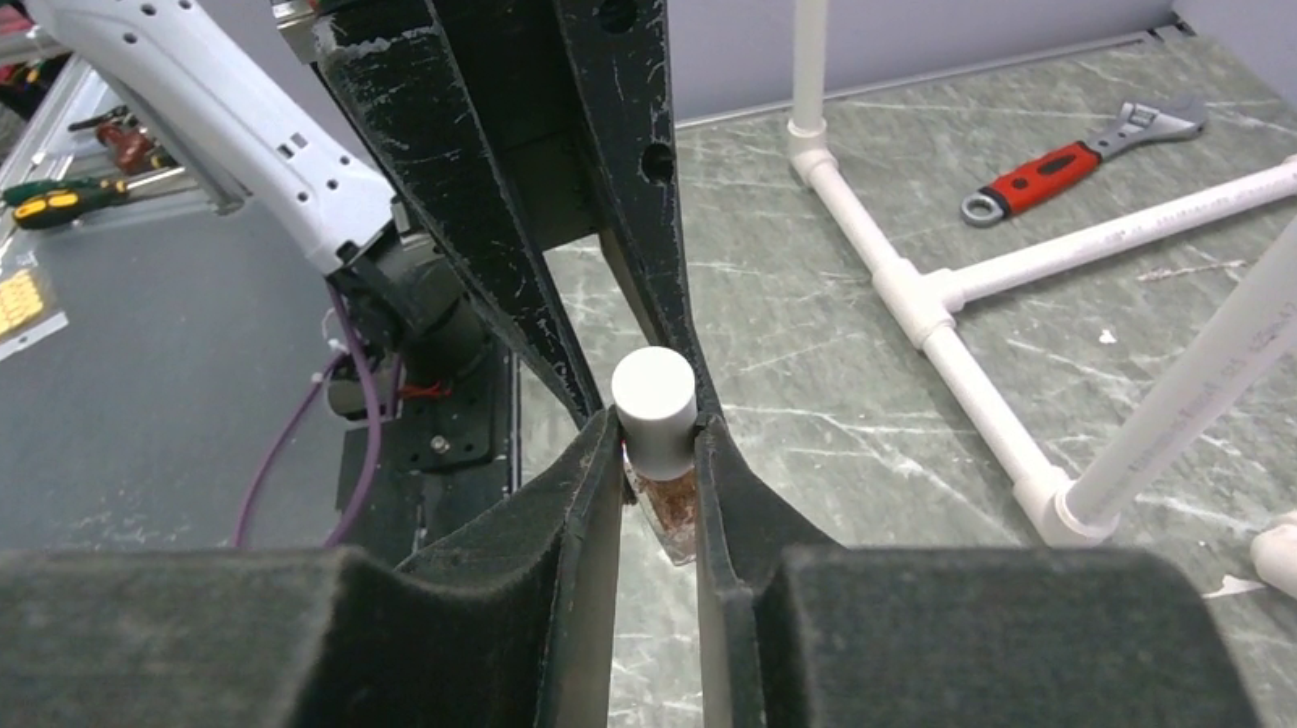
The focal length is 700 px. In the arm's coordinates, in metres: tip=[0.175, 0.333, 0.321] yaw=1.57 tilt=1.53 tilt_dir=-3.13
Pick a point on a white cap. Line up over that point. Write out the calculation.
White cap: pixel (654, 379)
Going straight down, the gripper lands at: (657, 424)
Offset right in the image ~ 0.003 m
Offset up in the image ~ -0.002 m
Image right, in the arm's axes = (cos(yaw), sin(yaw)) = (cos(1.57), sin(1.57)) = (0.001, 1.000)
Image up, in the arm's axes = (-sin(yaw), cos(yaw)) = (-1.000, 0.001)
Move = offset right * image right + offset up * image up = 0.003 * (0.001, 1.000) + (-0.002) * (-1.000, 0.001) = (0.002, 0.003) m
New position = tip + move = (0.175, 0.333) + (0.002, 0.003) = (0.177, 0.336) m
Length of the move = sqrt(0.002**2 + 0.003**2) = 0.004 m
Already lined up (within 0.02 m)? 0.004 < 0.02, so yes
